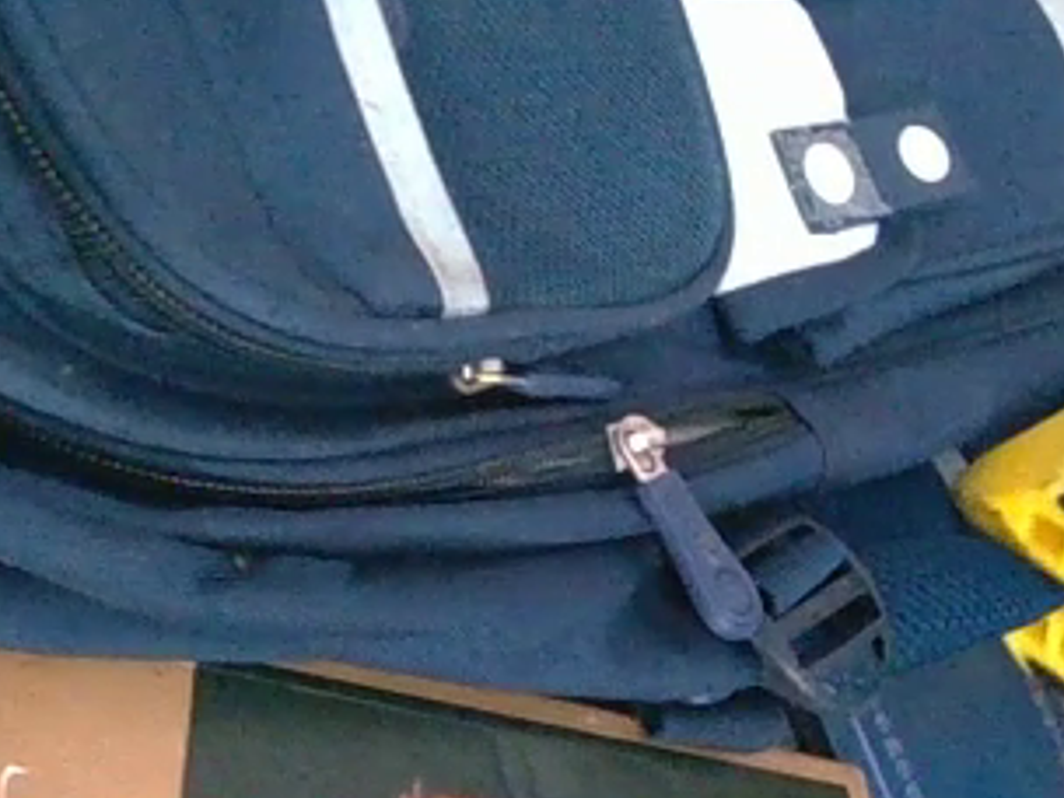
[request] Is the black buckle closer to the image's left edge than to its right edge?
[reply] no
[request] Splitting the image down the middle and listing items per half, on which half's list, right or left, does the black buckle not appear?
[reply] left
